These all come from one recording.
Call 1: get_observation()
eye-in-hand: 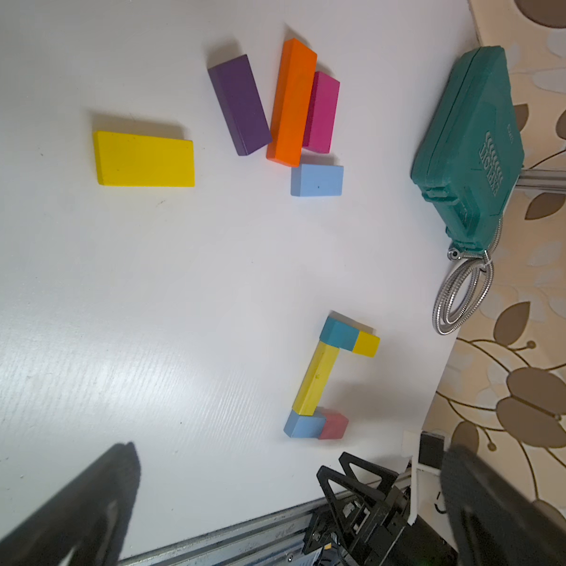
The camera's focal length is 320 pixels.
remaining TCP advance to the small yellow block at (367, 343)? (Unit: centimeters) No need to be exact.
Approximately 30 centimeters.
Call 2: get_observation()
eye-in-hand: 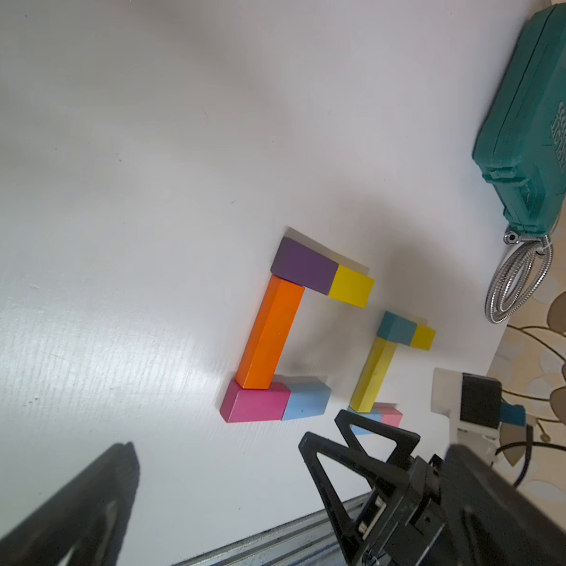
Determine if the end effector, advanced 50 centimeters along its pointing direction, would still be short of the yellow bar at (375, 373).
No.
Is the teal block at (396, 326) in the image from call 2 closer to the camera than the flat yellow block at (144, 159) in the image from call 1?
No.
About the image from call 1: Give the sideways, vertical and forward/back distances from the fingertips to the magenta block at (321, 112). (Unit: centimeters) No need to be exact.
Right 3 centimeters; up 9 centimeters; forward 26 centimeters.
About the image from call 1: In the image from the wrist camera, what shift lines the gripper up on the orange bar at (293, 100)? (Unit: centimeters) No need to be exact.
Right 0 centimeters; up 10 centimeters.
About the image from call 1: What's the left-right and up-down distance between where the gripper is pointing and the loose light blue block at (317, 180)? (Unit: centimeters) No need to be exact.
Right 3 centimeters; up 3 centimeters.
